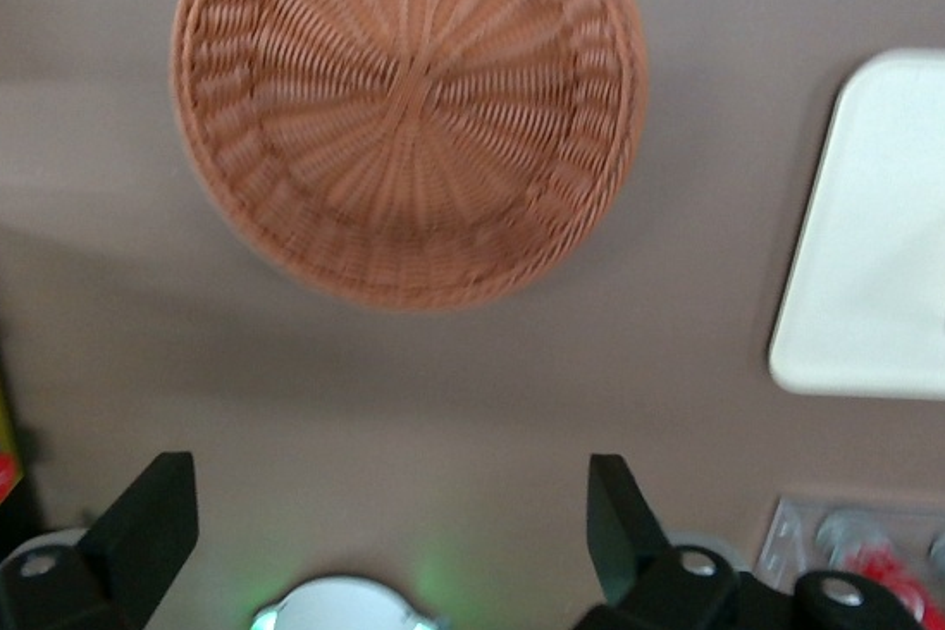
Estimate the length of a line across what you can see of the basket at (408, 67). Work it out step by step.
Physical size: about 28.6 cm
Edge pixels: (172, 70), (644, 70)
Size in the image = 644 - 172 = 472 px
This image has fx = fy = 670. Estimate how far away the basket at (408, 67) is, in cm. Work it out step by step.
Distance from the camera = focal length * physical size / size in the image = 670 * 28.6 / 472 = 40.6 cm
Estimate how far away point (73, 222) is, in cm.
51.9
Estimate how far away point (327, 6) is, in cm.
43.1
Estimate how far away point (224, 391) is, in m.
0.581
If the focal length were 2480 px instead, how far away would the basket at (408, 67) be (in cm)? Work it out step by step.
Distance from the camera = focal length * physical size / size in the image = 2480 * 28.6 / 472 = 150.3 cm
